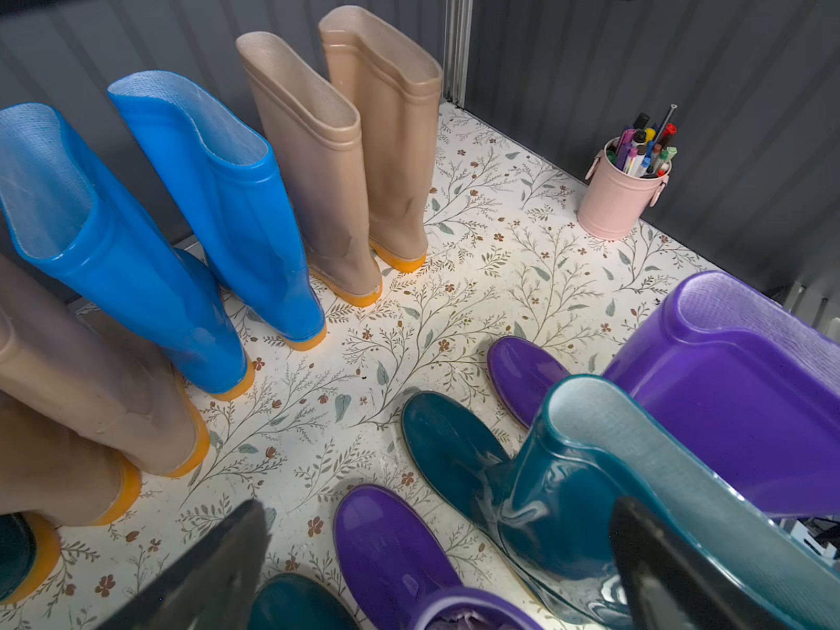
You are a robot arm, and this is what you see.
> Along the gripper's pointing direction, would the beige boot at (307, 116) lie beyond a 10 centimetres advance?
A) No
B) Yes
B)
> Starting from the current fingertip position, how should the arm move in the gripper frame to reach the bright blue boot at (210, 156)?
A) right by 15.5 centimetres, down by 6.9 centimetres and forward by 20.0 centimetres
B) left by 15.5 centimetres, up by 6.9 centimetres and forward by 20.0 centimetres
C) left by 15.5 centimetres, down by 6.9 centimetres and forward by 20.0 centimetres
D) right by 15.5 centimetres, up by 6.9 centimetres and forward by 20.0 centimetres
B)
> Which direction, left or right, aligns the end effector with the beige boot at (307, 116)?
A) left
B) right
A)
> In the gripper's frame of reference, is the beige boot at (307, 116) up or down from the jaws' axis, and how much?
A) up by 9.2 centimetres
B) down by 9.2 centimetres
A)
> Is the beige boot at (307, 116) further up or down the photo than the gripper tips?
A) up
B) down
A)
